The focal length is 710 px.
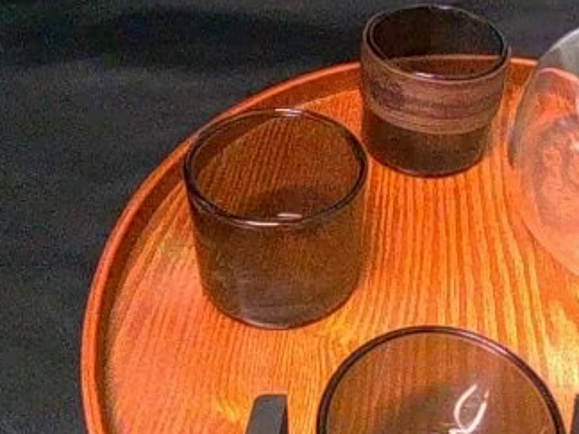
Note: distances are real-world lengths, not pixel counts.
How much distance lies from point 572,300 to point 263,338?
0.13 meters

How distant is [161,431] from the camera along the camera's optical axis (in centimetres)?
25.3

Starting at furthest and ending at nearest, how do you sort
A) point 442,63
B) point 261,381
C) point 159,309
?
1. point 442,63
2. point 159,309
3. point 261,381

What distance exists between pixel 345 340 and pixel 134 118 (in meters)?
0.18

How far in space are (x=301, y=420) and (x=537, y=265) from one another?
0.411 feet

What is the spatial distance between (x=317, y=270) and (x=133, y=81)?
209mm

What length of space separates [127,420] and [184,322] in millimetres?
45

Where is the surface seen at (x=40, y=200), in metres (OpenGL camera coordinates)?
(-0.114, 0.008, -0.348)

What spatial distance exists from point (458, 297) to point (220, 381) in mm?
101

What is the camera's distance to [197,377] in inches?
10.56

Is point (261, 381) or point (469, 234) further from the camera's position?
point (469, 234)

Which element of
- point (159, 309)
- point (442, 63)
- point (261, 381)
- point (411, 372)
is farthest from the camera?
point (442, 63)

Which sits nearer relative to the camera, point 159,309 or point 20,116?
point 159,309

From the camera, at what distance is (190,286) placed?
30.2 centimetres

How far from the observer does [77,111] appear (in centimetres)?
39.9

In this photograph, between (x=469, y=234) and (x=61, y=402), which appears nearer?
(x=61, y=402)

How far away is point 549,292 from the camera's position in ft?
0.95

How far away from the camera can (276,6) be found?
1.593ft

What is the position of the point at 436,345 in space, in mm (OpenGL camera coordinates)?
(42, -37, -198)

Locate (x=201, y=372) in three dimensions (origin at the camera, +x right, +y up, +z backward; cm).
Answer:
(-3.2, -5.7, -27.0)

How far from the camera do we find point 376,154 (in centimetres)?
35.4

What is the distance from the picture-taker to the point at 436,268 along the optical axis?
30.1 centimetres

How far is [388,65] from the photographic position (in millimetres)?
314
